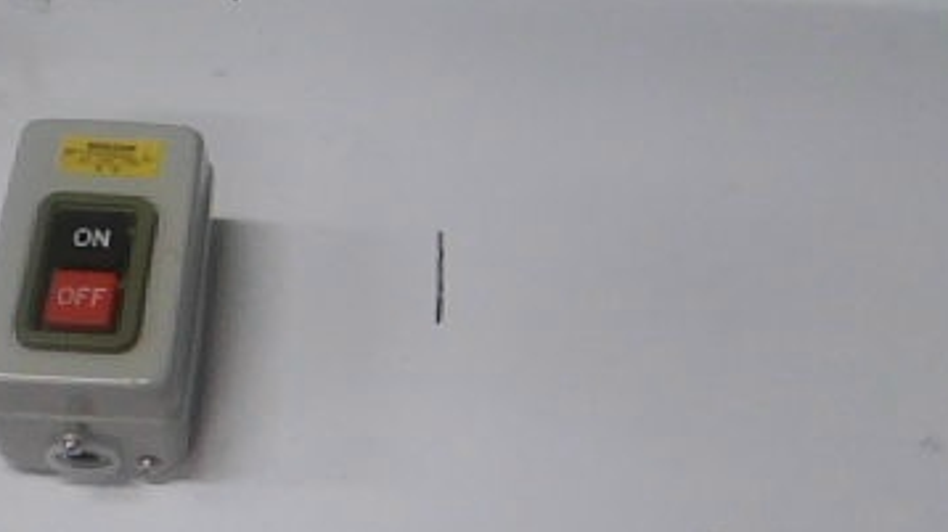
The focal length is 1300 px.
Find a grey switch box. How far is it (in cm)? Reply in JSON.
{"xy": [91, 321], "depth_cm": 34.8}
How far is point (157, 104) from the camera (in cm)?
46.5
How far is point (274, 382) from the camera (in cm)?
40.1
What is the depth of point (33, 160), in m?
0.383
